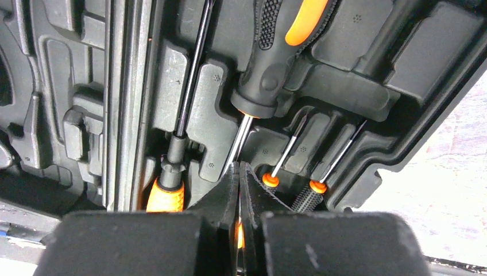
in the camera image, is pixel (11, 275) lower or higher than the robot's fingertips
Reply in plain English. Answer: In the camera image, pixel (11, 275) appears lower than the robot's fingertips.
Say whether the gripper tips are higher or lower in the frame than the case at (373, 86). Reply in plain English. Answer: In the frame, the gripper tips appear lower than the case at (373, 86).
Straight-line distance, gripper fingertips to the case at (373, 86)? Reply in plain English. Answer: I estimate 86 mm.
